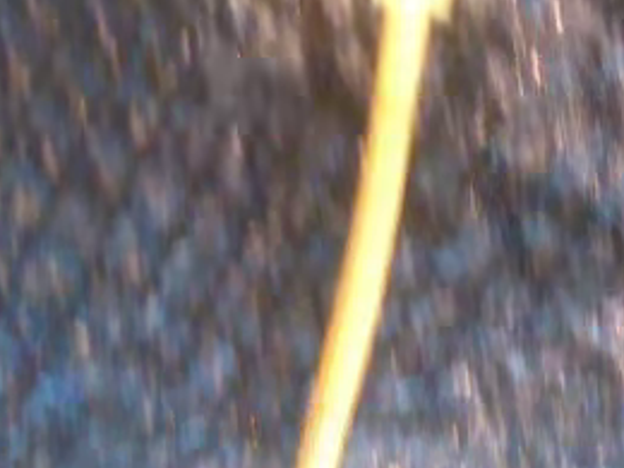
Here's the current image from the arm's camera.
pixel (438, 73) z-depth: 0.210 metres.
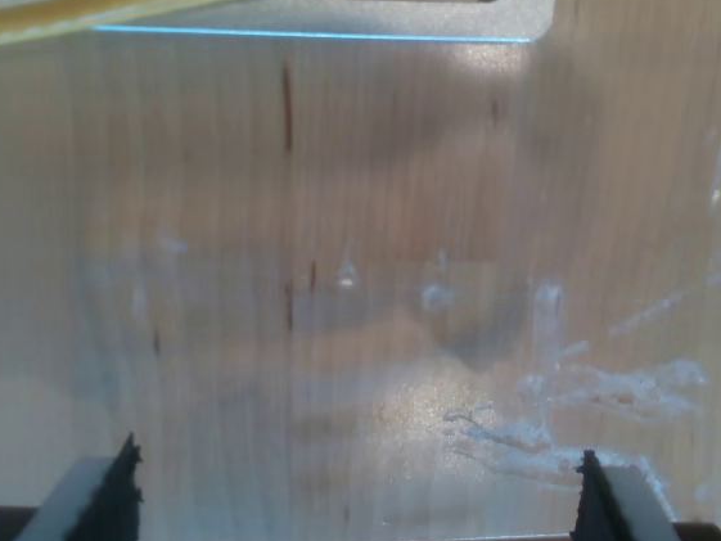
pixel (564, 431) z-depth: 0.174 metres.
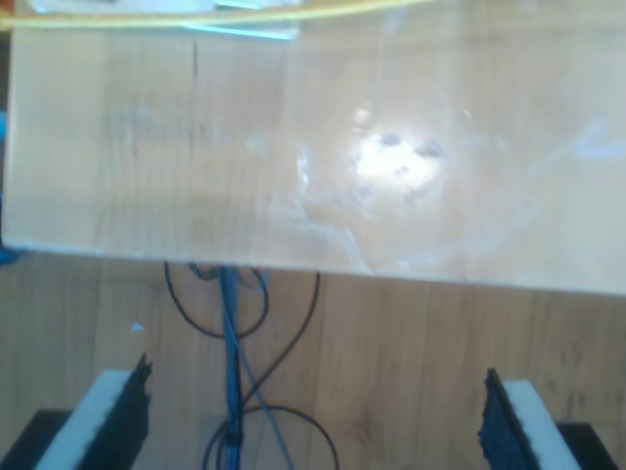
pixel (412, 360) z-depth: 0.996 metres.
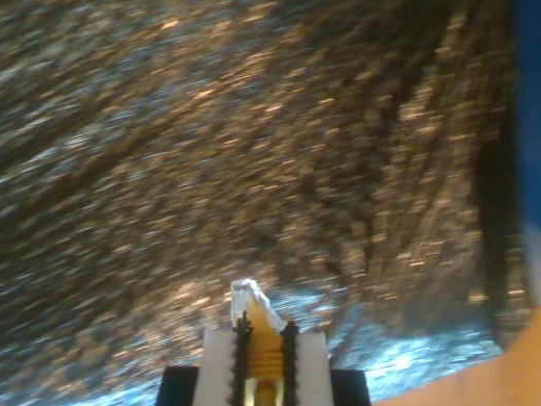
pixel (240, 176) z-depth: 0.266 metres.
